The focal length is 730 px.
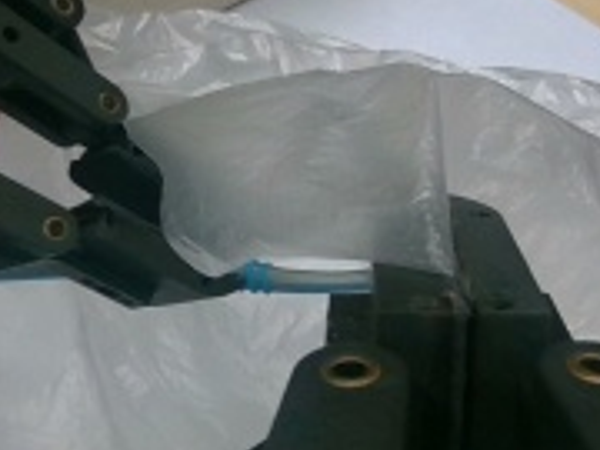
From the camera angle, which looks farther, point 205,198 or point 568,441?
point 205,198

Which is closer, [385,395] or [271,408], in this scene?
[385,395]

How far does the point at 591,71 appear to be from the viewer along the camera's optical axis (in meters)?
0.378

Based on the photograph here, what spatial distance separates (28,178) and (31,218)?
0.591 ft

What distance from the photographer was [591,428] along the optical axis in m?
0.060

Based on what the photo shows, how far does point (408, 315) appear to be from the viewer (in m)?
0.079

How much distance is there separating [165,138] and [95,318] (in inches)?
5.02

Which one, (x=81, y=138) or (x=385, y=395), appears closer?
(x=385, y=395)

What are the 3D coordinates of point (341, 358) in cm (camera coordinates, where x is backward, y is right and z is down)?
(-7.4, 0.4, 1.4)

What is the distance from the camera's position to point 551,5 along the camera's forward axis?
40.9cm

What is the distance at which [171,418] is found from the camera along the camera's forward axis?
256 millimetres

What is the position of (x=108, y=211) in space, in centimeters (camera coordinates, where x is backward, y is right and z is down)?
(-15.6, -4.0, -0.3)

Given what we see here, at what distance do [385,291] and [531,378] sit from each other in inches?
0.80

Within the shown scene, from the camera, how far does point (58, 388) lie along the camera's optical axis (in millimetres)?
261

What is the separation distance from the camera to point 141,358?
0.878 ft

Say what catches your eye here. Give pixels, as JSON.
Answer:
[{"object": "bag", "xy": [328, 171]}]

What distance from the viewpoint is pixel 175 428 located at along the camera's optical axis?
254mm
